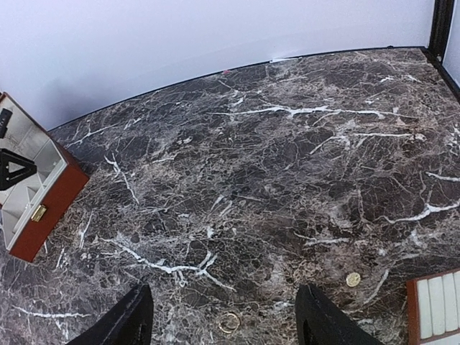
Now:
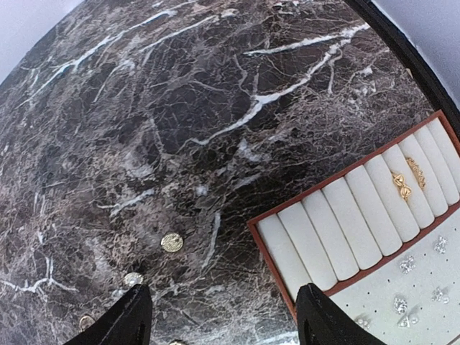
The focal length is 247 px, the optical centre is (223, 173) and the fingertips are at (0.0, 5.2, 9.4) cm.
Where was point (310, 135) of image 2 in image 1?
[450, 241]
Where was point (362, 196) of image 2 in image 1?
out of view
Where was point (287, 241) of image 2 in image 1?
[428, 298]
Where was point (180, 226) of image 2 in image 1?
[360, 271]
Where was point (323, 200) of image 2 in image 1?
[452, 279]
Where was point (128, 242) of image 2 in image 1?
[313, 269]
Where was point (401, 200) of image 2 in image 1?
out of view
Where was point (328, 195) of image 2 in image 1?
[455, 278]
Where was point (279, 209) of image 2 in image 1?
[429, 277]
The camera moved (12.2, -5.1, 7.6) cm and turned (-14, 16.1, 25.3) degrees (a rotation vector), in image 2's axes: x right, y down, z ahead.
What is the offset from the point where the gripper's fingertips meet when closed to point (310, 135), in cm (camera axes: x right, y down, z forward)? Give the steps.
Match in image 1: (450, 241)
Lens distortion: too large to triangulate
Depth ≈ 16.4 cm
Right of the camera ≈ 6.1 cm
Down from the camera ≈ -2.6 cm
From the fingertips = (right, down, depth) − fingertips = (6.1, -2.6, 16.4) − (0.0, 5.2, 9.4) = (6.1, -7.8, 7.0) cm
Between the fingers? no
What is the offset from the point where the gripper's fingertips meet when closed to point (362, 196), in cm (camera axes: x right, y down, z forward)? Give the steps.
Match in image 1: out of view, so can't triangulate
Depth ≈ 13.0 cm
Right of the camera ≈ 8.3 cm
Down from the camera ≈ 1.4 cm
From the fingertips = (right, down, depth) − fingertips = (8.3, 1.4, 13.0) − (0.0, 5.2, 9.4) = (8.3, -3.8, 3.6) cm
Between the fingers? no
